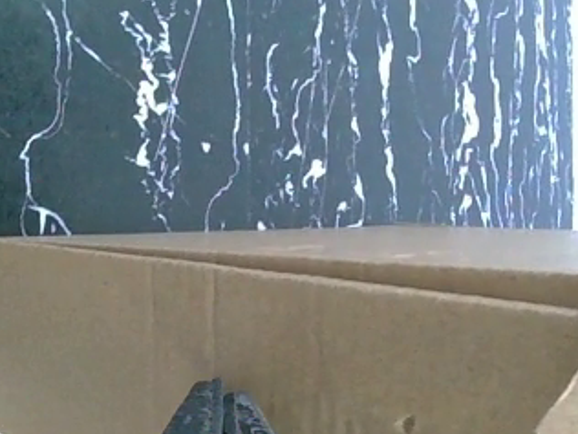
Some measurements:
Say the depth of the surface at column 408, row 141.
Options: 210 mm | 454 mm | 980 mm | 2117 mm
454 mm
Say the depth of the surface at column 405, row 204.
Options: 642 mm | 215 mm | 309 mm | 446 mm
446 mm
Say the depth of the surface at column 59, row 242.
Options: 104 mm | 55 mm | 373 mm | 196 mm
196 mm
